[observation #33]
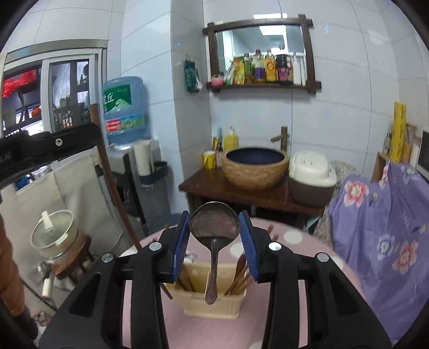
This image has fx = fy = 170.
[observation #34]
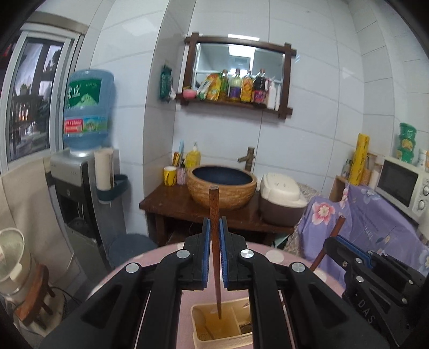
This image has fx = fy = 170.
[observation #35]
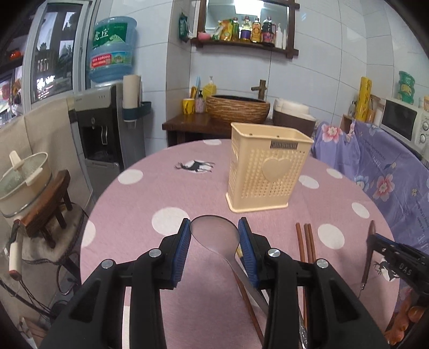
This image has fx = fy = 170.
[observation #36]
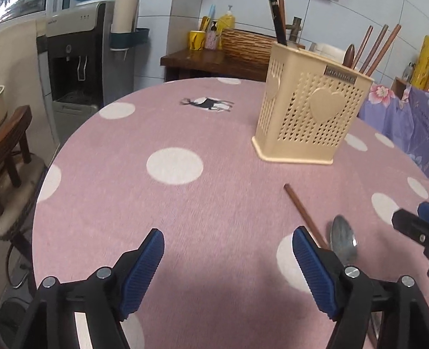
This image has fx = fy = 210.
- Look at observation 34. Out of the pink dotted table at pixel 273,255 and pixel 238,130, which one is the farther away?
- The more distant is pixel 238,130.
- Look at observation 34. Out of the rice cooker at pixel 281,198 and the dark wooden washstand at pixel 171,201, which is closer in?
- The rice cooker, by the look of it.
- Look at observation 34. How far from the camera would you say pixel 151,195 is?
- Close to 86.9 cm.
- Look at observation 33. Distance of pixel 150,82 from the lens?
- Depth: 82.2 cm.
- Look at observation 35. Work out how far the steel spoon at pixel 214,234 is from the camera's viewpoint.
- The steel spoon at pixel 214,234 sits about 11.7 cm away.
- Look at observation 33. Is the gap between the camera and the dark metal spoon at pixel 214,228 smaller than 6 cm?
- no
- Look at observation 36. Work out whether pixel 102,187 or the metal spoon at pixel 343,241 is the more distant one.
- Pixel 102,187 is deeper.
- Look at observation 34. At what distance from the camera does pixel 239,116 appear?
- Depth: 102.1 cm.
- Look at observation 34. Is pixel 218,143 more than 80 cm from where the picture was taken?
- yes
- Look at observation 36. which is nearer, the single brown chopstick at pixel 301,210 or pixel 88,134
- That would be the single brown chopstick at pixel 301,210.
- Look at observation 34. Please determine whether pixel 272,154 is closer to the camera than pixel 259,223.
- no
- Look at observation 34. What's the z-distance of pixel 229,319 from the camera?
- That's 21.9 cm.
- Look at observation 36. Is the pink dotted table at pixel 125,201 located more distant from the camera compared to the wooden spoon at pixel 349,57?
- no
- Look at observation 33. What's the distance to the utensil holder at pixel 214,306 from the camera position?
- 24.1 cm from the camera.
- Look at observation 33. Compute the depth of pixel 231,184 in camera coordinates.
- 90.2 cm or so.
